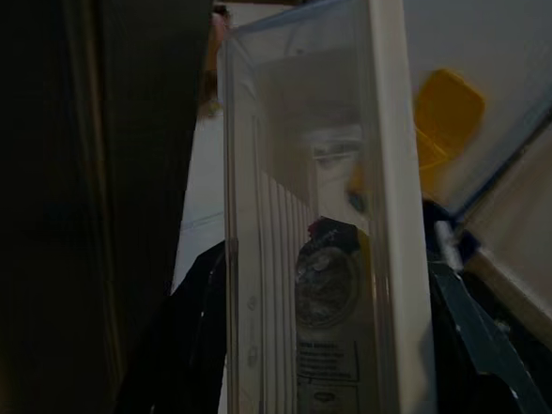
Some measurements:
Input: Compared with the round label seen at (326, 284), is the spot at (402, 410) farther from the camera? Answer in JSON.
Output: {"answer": false}
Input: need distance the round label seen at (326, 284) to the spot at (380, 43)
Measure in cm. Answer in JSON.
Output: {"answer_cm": 6.3}
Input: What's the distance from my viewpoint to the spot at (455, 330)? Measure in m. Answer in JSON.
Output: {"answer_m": 0.068}
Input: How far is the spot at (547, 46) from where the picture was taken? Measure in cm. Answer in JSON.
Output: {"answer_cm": 84.5}
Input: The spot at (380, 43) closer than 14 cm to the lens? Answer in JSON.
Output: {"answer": true}
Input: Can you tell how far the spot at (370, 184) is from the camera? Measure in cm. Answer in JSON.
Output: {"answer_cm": 8.2}
